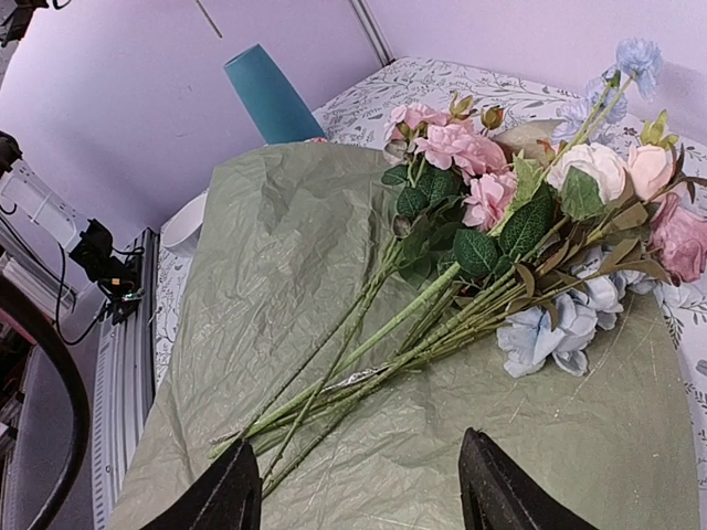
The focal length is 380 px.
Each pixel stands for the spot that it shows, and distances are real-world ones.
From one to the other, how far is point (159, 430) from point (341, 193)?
356mm

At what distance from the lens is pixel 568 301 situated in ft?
0.74

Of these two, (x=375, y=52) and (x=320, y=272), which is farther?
(x=375, y=52)

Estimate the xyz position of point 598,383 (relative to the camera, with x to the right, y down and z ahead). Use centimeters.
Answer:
(16.4, 8.2, 21.0)

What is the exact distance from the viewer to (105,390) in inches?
18.97

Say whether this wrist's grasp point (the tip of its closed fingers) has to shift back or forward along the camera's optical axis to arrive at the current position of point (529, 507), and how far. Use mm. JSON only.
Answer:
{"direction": "back", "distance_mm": 37}

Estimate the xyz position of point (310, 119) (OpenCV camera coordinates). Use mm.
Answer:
(-77, -247, 615)

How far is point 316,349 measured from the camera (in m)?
0.35

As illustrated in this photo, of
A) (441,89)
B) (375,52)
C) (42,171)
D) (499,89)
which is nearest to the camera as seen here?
(499,89)

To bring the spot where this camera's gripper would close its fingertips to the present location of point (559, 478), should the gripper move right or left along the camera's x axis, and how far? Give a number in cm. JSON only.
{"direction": "right", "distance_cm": 12.2}

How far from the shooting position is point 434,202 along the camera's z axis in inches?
13.13

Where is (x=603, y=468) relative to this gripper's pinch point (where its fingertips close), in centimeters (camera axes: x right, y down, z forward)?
(14.9, 7.2, 7.7)

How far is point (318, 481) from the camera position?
0.26 m

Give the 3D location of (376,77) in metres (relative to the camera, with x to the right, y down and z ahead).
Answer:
(0.046, -0.418, 0.778)

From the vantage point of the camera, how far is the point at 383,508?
0.22 m

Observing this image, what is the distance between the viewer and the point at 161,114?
0.72 meters

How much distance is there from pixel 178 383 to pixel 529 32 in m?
0.67

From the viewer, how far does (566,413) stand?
20.8cm

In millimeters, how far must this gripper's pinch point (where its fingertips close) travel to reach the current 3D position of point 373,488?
177

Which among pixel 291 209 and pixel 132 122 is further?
pixel 132 122

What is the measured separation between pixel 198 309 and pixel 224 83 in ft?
1.83

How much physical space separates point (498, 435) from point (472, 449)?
16.1 centimetres

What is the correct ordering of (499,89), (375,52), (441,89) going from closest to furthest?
(499,89) → (441,89) → (375,52)

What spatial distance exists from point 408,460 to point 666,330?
0.698 ft

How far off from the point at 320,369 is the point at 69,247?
54.0 cm

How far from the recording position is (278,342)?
14.76 inches

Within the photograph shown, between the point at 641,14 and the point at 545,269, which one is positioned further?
the point at 641,14
